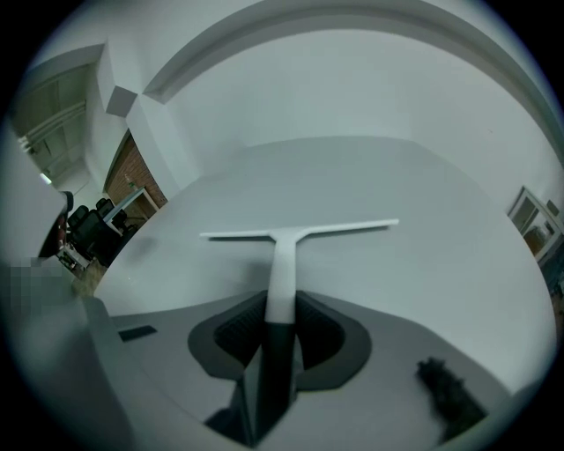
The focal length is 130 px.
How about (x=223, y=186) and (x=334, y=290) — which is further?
(x=223, y=186)

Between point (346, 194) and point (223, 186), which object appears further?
point (223, 186)

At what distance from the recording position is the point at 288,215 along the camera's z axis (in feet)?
0.63

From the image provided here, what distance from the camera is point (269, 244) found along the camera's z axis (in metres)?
0.16

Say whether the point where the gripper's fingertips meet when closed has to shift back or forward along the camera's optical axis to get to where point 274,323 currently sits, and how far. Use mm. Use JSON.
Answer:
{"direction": "back", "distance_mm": 20}

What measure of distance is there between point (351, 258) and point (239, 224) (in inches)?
6.30

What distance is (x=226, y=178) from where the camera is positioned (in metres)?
0.38

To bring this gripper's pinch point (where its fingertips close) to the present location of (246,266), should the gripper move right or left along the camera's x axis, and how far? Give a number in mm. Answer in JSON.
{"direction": "left", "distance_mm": 35}

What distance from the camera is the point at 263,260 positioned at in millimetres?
144

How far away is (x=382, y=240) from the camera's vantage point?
131 millimetres

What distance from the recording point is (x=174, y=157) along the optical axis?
33.05 inches

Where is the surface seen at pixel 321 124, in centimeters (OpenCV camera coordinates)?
(19.8, -55.1, 59.9)

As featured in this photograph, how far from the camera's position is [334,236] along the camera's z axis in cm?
14.8

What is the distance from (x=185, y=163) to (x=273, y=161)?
1053 mm

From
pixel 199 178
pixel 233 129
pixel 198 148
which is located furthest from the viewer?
pixel 198 148

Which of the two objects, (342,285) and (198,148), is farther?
(198,148)

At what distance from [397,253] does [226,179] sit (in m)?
0.43

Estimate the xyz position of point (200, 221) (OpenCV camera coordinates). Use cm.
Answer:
(-16.0, -1.1, 23.0)

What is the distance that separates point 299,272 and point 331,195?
0.475 ft

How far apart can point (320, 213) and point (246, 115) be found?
0.84 metres

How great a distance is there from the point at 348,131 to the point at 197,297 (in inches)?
34.20

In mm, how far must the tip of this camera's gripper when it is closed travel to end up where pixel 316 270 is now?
43

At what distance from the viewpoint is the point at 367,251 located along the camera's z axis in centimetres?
12.6

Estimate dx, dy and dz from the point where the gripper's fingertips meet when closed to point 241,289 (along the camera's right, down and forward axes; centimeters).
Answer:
(-3.5, 0.9, 1.6)

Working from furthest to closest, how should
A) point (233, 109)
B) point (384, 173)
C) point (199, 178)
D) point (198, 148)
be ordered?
1. point (198, 148)
2. point (233, 109)
3. point (199, 178)
4. point (384, 173)

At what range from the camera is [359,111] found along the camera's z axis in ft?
1.62

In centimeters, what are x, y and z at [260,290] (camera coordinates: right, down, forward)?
(-2.3, 6.1, 12.1)
